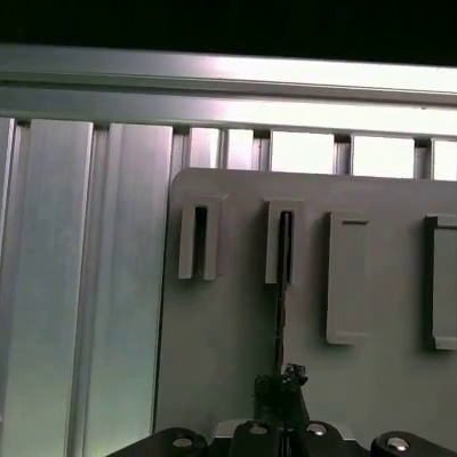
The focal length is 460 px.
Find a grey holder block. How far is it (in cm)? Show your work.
Position in the image: (448, 233)
Endpoints: (450, 216), (450, 350)
Span in pixels = 350 - 216 = 134 px
Real span ≈ 5.8 cm
Distance from the camera = focal length · real span / span in pixels = 460 · 5.8 / 134 = 19.9 cm
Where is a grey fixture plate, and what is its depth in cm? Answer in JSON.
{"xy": [443, 353], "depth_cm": 20.8}
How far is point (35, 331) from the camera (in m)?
0.21
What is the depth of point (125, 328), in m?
0.21
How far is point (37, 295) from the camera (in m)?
0.21
